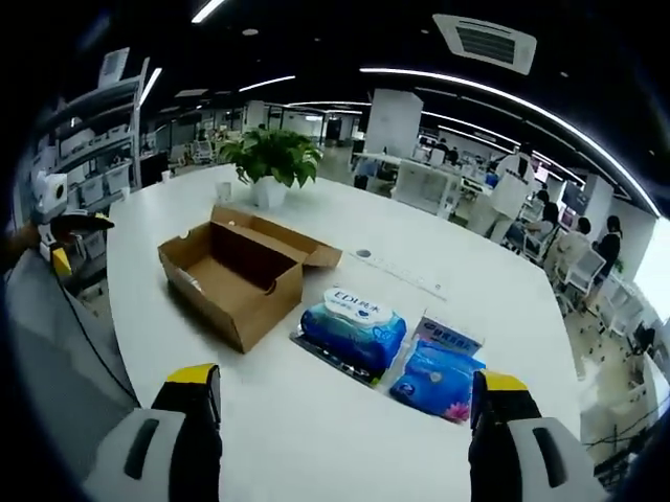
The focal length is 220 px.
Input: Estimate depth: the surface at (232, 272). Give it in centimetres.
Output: 44.3cm.
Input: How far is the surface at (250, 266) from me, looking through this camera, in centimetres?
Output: 42.8cm.
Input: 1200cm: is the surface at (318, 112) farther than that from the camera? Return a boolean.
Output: False
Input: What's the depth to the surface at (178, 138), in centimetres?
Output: 407.9cm.
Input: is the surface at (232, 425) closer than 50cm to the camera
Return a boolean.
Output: True
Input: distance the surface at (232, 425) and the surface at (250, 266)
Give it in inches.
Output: 12.2in.
